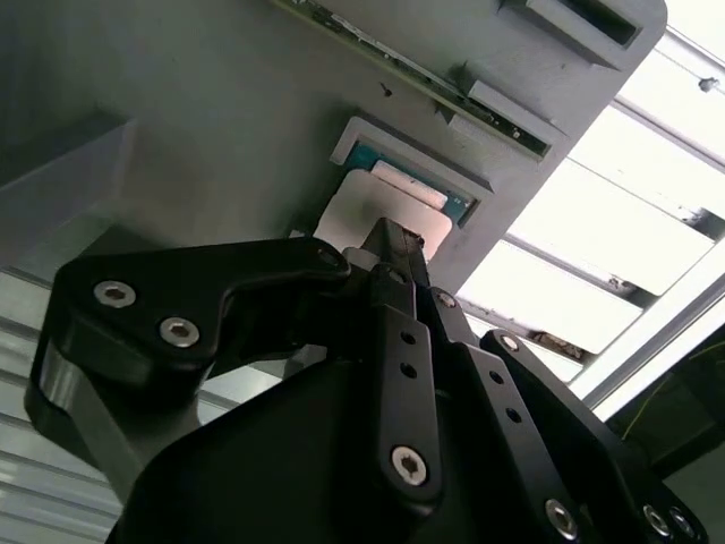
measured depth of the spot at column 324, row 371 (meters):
0.087
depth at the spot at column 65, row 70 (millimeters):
153
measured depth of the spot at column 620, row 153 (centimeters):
16.6
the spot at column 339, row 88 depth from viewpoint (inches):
6.0
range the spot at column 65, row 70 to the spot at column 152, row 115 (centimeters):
3.1
